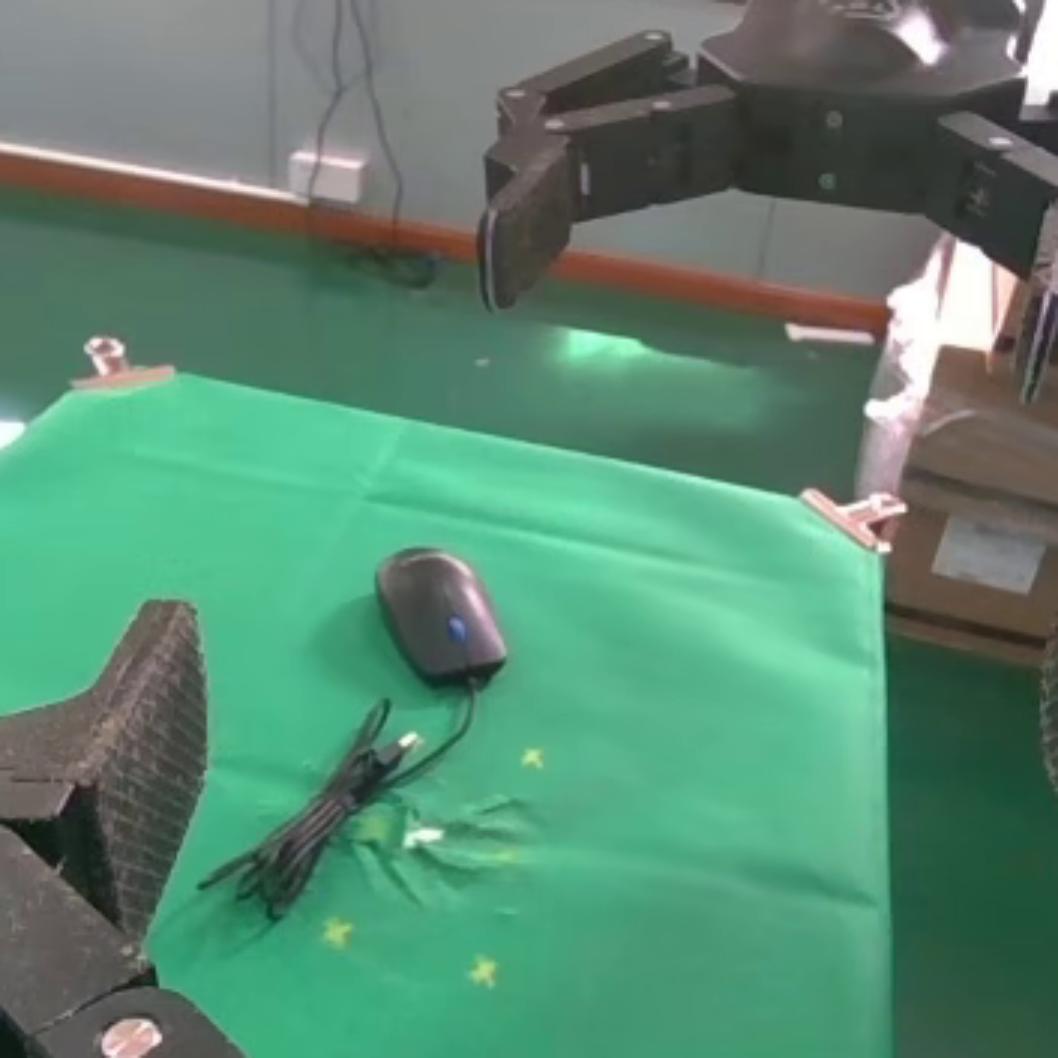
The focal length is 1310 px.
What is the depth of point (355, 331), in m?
2.670
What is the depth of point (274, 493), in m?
0.821
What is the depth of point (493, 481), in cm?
85.5
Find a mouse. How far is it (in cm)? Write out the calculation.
Pixel: (442, 612)
Opposite edges: (393, 635), (490, 596)
Apparent size = sqrt((490 - 393)^2 + (635 - 596)^2) = 105 px
Actual size ≈ 5.7 cm
Depth = focal length * actual size / apparent size = 1310 * 5.7 / 105 = 71.1 cm
